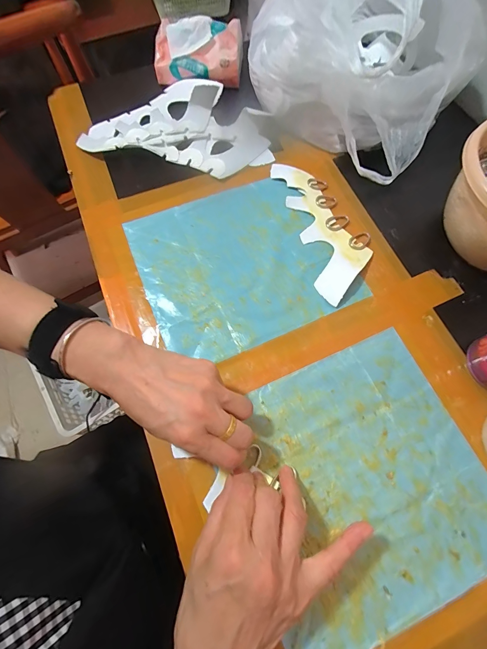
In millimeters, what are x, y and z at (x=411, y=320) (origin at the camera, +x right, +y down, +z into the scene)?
(190, -4, 345)

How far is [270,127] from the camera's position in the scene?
434mm

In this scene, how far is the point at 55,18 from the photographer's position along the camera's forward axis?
47.1 cm

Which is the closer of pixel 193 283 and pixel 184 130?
pixel 193 283

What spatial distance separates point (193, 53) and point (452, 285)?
0.51 meters

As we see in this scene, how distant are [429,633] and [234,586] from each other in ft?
0.60

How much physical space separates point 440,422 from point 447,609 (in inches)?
5.92

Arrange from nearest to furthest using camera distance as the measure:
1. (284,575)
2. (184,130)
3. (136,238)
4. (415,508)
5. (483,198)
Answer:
(284,575), (415,508), (483,198), (136,238), (184,130)

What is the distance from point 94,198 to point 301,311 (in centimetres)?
31.8

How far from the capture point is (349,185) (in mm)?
426

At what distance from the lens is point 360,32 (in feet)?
1.34

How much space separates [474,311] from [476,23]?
32.0 cm

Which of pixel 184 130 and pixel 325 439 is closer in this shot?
pixel 325 439

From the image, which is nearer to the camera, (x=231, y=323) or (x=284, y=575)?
(x=284, y=575)

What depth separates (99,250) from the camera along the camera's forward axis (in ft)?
1.22

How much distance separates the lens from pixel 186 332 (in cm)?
34.2

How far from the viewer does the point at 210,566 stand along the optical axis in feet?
0.67

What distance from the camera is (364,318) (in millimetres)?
347

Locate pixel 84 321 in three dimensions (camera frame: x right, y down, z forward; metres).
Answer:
(-0.137, -0.003, 0.262)

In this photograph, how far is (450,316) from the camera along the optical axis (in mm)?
349

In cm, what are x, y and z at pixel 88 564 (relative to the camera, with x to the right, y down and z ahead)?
(-11.1, 17.2, 21.8)

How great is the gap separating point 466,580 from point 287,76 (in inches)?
21.97

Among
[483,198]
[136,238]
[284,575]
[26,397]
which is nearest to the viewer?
[284,575]
